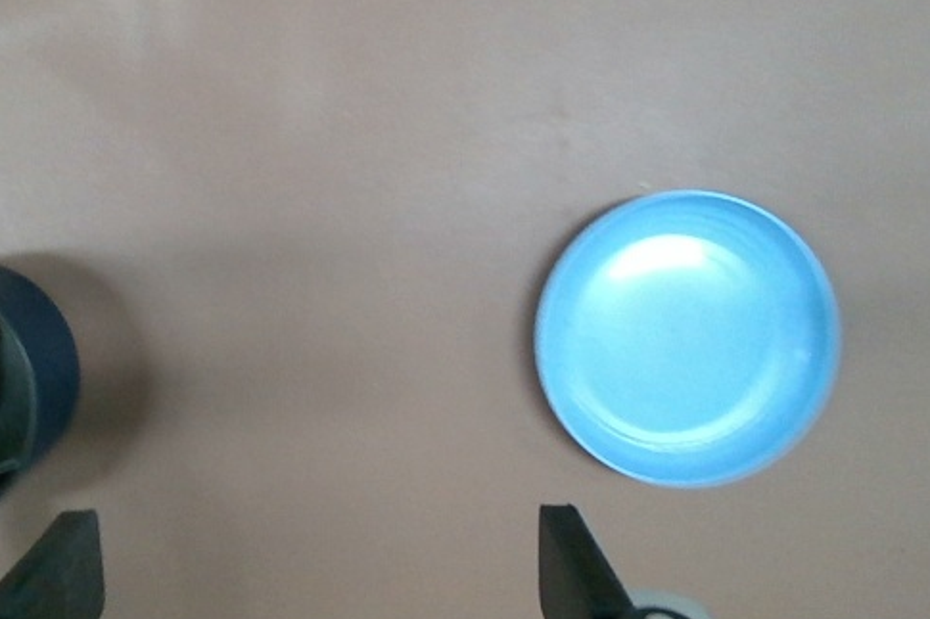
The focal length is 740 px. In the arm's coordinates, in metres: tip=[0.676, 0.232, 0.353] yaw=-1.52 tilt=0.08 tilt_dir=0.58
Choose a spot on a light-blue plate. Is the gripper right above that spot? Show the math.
Light-blue plate: pixel (691, 326)
Spot straight below the gripper: (370, 312)
Offset right in the image ≈ 0.220 m
Offset up in the image ≈ -0.011 m
Image right, in the arm's axes = (cos(yaw), sin(yaw)) = (cos(-1.52), sin(-1.52)) = (0.051, -0.999)
Image up, in the arm's axes = (-sin(yaw), cos(yaw)) = (0.999, 0.051)
Move = offset right * image right + offset up * image up = 0.220 * (0.051, -0.999) + (-0.011) * (0.999, 0.051) = (0.000, -0.220) m
Target = tip + move = (0.676, 0.232) + (0.000, -0.220) = (0.676, 0.012) m
Distance to move = sqrt(0.000^2 + (-0.220)^2) = 0.220 m
Lined up (within 0.02 m)? 0.220 >= 0.02, so no
